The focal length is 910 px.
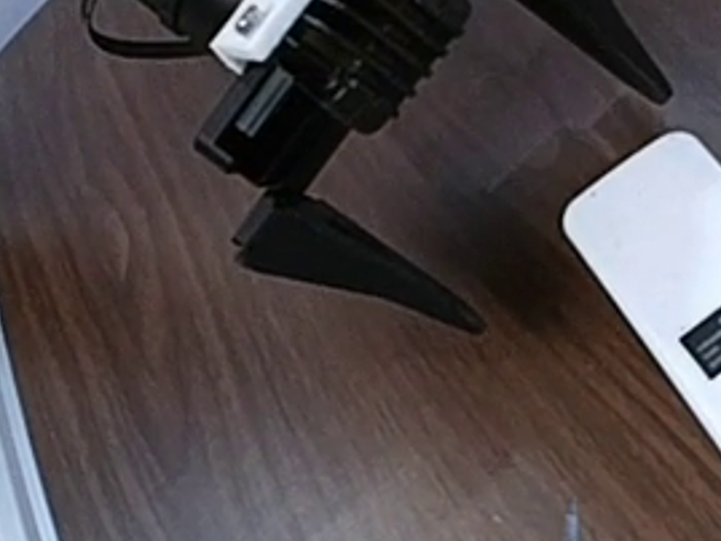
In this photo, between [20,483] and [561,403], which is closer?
[561,403]

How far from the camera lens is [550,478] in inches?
10.84

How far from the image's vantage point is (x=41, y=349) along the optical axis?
17.86 inches

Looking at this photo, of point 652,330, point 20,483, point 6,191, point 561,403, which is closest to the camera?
point 652,330

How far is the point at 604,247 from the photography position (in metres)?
0.281

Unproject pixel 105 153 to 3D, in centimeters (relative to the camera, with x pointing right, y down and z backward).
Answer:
(-14.3, -6.6, -49.5)

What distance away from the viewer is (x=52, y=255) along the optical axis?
19.05 inches

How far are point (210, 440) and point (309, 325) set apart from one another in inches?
2.44

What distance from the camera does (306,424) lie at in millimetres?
338

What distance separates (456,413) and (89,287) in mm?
228

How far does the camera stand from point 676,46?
0.321 m

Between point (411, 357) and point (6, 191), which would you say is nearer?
point (411, 357)

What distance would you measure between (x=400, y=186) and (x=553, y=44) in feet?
0.274

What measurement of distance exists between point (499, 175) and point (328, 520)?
0.141m

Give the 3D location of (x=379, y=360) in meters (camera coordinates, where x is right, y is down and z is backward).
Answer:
(0.007, 0.033, -0.332)

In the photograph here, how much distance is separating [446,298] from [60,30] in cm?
44.5

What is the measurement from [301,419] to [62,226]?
22.2cm

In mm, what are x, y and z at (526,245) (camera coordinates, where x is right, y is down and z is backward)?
(59, -9, -319)

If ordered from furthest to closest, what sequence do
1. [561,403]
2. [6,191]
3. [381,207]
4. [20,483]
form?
[6,191] → [20,483] → [381,207] → [561,403]

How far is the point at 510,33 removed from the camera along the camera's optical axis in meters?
0.369

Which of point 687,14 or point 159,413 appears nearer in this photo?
point 687,14

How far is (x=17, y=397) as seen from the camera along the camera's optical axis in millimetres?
449

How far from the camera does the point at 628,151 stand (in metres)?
0.313
